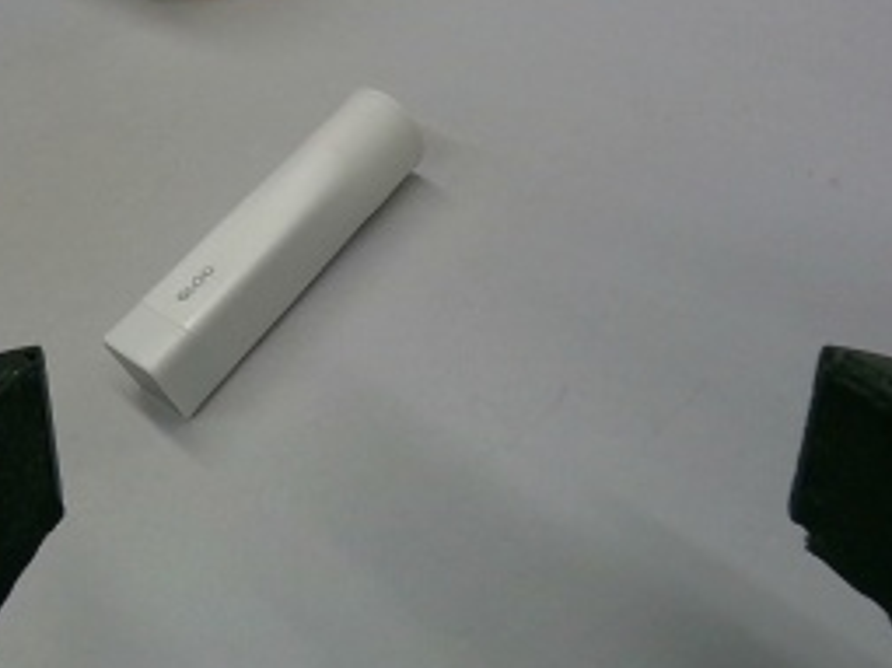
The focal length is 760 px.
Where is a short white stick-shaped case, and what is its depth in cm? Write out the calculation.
Location: (267, 250)
Edge pixels: (235, 209), (310, 283)
Apparent size = sqrt((310 - 235)^2 + (283 - 209)^2) = 105 px
True size ≈ 2.4 cm
Depth = focal length * true size / apparent size = 760 * 2.4 / 105 = 17.4 cm
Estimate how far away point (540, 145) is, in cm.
19.5
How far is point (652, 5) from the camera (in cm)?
22.2
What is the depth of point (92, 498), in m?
0.159
